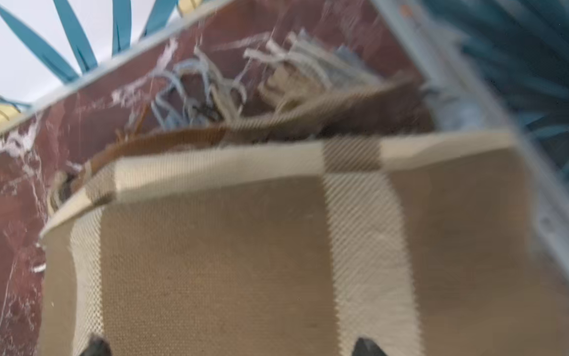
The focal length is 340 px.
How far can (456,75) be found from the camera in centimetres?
34.1

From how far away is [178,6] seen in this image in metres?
0.349

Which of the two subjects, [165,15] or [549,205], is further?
[165,15]

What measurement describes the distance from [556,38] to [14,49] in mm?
452

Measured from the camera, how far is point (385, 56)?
0.299 meters

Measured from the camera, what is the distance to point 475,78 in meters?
0.338

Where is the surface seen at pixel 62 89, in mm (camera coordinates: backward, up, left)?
(-341, 94, 252)

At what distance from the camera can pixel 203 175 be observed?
19.5 cm

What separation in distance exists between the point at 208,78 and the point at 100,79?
5.08 inches

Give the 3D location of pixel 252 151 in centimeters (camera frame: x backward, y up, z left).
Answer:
(-19.7, 1.5, 2.0)

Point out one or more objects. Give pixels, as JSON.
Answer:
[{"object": "brown plaid blanket", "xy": [214, 273]}]

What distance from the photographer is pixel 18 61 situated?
1.009 ft

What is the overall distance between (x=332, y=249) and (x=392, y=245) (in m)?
0.027

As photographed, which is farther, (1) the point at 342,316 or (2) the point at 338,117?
(2) the point at 338,117

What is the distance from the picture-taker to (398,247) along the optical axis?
0.560ft

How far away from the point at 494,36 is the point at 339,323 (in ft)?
0.839

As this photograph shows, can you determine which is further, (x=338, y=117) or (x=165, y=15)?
(x=165, y=15)

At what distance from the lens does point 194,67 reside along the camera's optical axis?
313 millimetres
